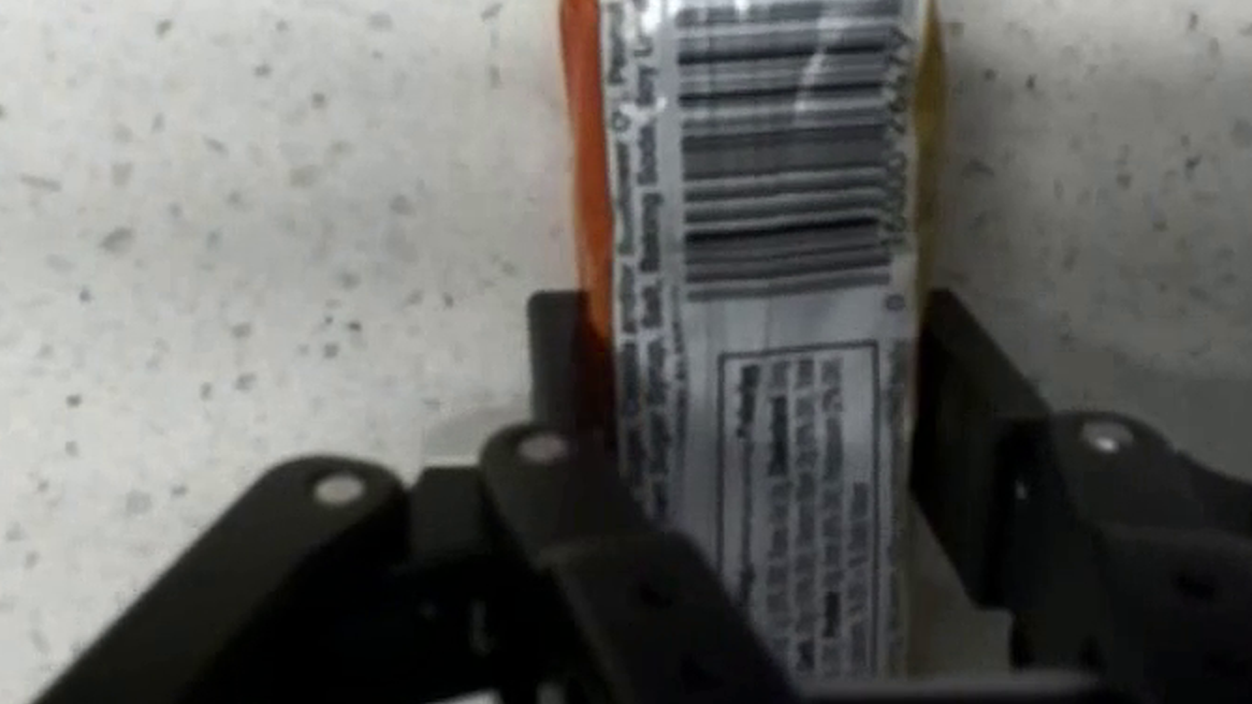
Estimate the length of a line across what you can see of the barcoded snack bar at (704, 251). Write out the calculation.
Real size ≈ 3.8 cm
Edges: (579, 263), (924, 232)
Apparent size = √((924 - 579)² + (263 - 232)²) = 346 px
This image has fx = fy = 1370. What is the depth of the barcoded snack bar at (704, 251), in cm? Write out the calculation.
Depth = focal length · real size / apparent size = 1370 · 3.8 / 346 = 15.0 cm
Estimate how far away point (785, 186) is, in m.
0.146
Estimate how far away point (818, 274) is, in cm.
14.8
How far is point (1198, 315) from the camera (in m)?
0.176
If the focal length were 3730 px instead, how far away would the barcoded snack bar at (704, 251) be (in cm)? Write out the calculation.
Depth = focal length · real size / apparent size = 3730 · 3.8 / 346 = 41.0 cm
